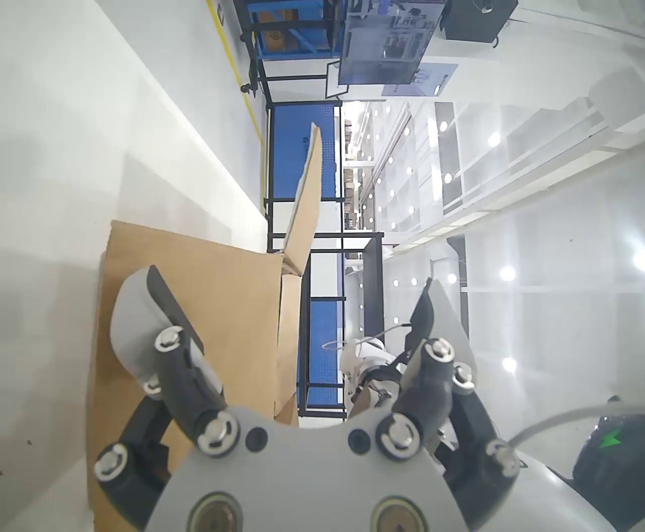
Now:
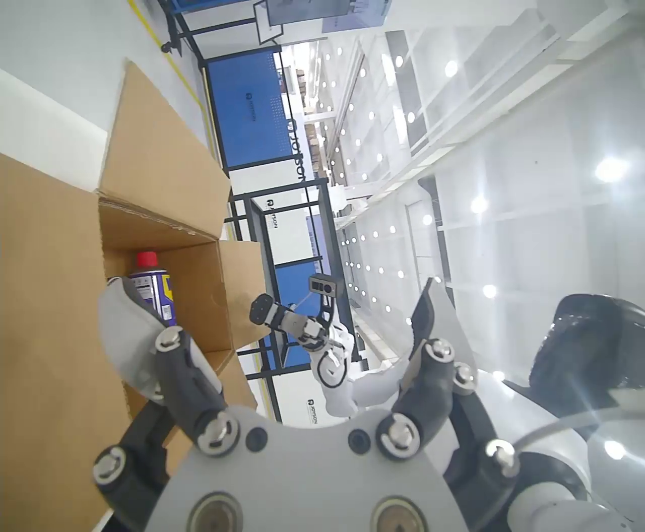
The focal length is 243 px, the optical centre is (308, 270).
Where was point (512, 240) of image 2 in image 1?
[539, 314]
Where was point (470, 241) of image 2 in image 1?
[495, 308]
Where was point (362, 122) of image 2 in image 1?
[399, 175]
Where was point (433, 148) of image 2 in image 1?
[468, 211]
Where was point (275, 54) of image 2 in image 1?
[336, 108]
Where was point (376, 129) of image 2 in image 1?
[411, 183]
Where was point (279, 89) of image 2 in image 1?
[331, 137]
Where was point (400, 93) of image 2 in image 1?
[440, 155]
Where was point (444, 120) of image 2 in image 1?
[481, 186]
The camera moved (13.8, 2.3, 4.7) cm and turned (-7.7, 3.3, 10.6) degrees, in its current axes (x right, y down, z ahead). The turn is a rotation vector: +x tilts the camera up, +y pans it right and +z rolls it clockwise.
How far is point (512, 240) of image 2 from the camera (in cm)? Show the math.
Same point in image 1: (539, 314)
Lens distortion: too large to triangulate
Estimated depth ≈ 382.5 cm
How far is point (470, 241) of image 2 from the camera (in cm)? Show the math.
Same point in image 1: (495, 308)
Lens distortion: too large to triangulate
Estimated depth ≈ 440.9 cm
